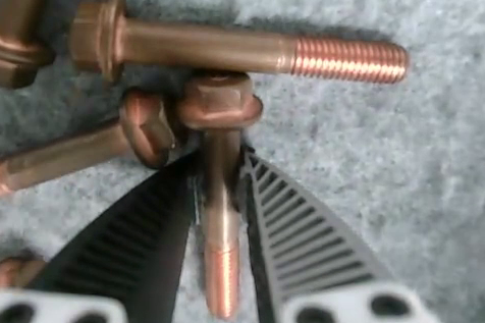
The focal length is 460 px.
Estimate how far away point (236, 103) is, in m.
0.101
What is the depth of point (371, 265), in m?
0.083
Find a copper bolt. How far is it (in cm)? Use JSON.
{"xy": [144, 130], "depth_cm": 10.6}
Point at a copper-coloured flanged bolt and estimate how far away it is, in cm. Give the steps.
Position in the image: (107, 39)
Edges: (69, 37), (341, 40)
Size in pixels = √((341 - 69)² + (40 - 37)²) = 272 px
Actual size ≈ 5.8 cm
Distance = focal length × actual size / size in pixels = 460 × 5.8 / 272 = 9.8 cm
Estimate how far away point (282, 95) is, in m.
0.114
